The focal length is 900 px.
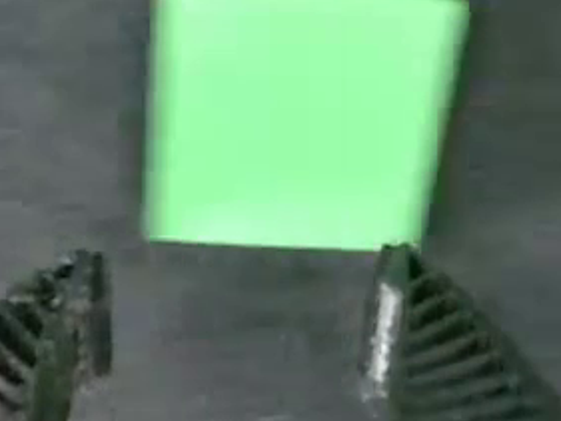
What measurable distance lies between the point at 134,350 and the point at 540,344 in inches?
2.52

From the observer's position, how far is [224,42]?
11.6 centimetres

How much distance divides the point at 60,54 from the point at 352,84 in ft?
0.131

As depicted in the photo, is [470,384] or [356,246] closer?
[470,384]

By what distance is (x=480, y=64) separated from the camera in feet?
0.419

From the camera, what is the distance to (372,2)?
0.375 ft

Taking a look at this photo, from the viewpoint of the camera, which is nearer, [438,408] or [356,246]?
[438,408]

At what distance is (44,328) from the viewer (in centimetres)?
11.0

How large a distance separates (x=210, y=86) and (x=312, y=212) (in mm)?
24

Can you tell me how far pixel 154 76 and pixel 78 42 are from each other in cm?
1.1

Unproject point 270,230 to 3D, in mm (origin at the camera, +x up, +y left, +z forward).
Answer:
(-3, 1, 129)

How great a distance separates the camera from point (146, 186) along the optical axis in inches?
5.19

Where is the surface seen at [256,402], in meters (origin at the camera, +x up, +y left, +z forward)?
(-0.031, 0.004, 0.151)

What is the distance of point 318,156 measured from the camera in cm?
12.4

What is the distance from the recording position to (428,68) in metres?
0.119

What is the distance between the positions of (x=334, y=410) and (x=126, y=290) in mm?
41

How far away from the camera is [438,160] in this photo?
0.440ft

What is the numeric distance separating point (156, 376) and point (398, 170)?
0.053 meters

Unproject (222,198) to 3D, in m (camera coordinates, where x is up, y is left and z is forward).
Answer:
(0.002, 0.008, 0.126)

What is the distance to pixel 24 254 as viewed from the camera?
13.5 cm

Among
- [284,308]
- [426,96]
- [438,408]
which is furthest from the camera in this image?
[284,308]

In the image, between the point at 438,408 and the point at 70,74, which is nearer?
the point at 438,408

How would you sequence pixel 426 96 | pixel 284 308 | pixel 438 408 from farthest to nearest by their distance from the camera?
1. pixel 284 308
2. pixel 426 96
3. pixel 438 408
